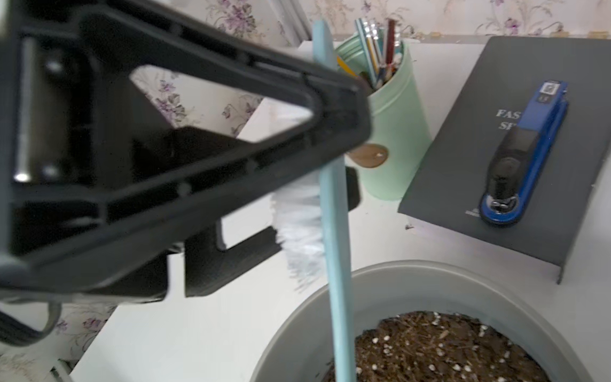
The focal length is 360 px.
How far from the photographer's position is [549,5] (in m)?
0.505

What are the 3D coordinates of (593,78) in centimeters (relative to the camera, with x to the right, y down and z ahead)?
(31.8, -11.5, 38.6)

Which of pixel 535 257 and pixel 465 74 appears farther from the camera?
pixel 465 74

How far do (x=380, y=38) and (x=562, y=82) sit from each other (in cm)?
20.7

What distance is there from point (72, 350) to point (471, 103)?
0.721 m

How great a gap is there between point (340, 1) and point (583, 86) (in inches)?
18.82

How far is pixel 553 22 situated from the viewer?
0.515 m

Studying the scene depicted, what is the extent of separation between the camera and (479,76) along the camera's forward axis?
47.0 centimetres

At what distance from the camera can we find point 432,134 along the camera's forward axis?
1.592 feet

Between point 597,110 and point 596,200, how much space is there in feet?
0.302

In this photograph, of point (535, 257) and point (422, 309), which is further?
point (535, 257)

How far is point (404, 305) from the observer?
0.261m

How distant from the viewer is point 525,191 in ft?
1.118

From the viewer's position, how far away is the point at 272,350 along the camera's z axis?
23.6cm

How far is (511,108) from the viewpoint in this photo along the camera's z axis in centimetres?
41.4

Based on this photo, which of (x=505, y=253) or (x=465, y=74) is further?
(x=465, y=74)

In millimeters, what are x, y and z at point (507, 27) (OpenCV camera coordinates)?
(315, -233, 562)

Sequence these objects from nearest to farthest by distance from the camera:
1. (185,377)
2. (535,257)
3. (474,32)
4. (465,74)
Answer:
(535,257), (185,377), (465,74), (474,32)

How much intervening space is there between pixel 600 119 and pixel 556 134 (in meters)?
0.041

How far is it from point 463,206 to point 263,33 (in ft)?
1.875

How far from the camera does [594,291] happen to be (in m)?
0.296

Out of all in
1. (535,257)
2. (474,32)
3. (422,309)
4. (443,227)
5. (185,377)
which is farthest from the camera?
(474,32)

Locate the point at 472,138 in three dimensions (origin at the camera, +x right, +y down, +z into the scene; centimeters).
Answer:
(19.8, -5.6, 41.7)
